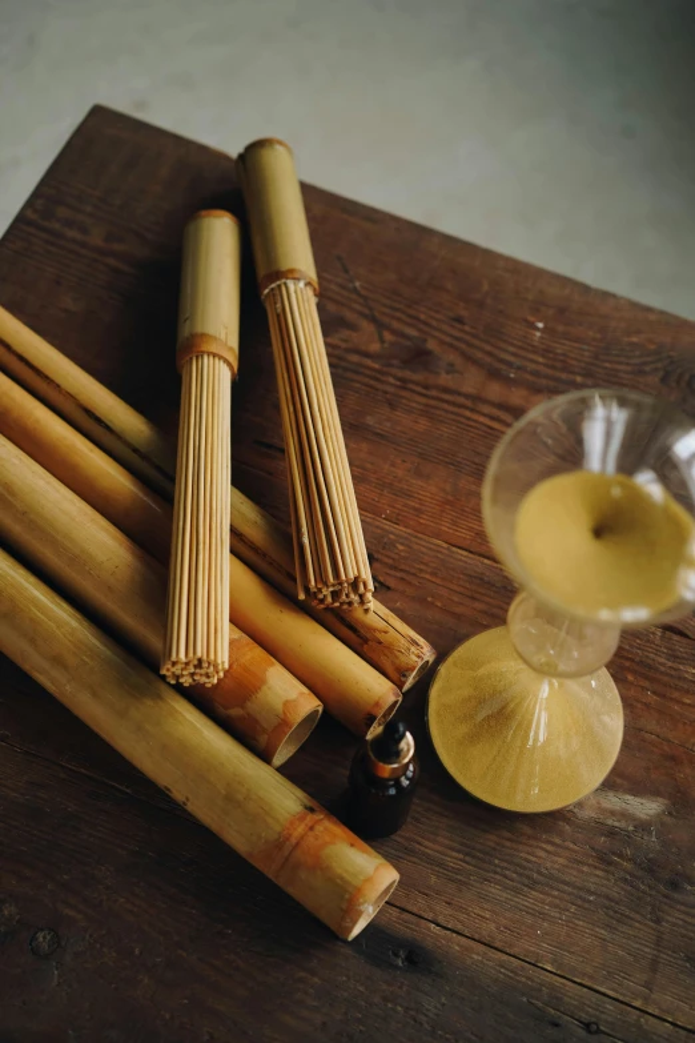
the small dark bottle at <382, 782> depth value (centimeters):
73
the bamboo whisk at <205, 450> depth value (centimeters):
79
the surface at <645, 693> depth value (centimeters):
82
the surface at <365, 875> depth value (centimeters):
72
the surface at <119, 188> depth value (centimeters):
97
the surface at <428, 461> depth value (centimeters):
89
